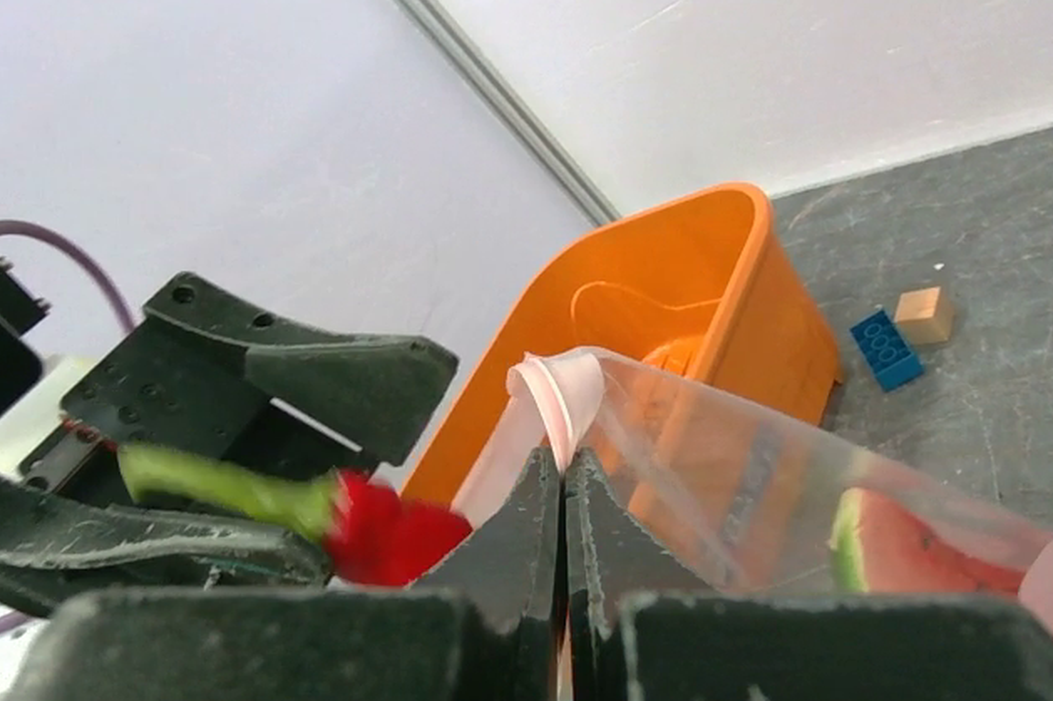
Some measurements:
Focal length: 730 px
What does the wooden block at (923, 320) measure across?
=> Close to 4.4 centimetres.
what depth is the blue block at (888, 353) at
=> About 53.3 centimetres.
